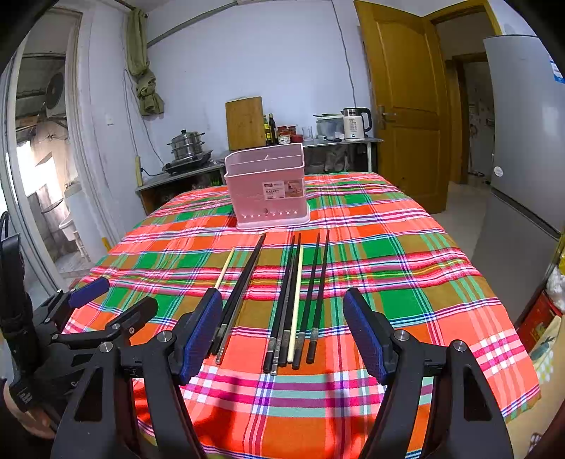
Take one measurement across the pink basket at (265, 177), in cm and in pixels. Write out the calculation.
True size ≈ 13.7 cm
Edge pixels: (229, 191), (304, 183)
Apparent size = √((304 - 229)² + (191 - 183)²) = 75 px
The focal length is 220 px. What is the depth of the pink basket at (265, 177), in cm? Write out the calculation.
Distance from the camera = focal length · true size / apparent size = 220 · 13.7 / 75 = 40.2 cm
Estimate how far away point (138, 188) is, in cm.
135.7
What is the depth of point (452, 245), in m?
0.26
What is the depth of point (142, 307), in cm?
14.1
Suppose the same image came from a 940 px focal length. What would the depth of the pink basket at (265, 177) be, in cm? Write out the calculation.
Distance from the camera = focal length · true size / apparent size = 940 · 13.7 / 75 = 171.7 cm
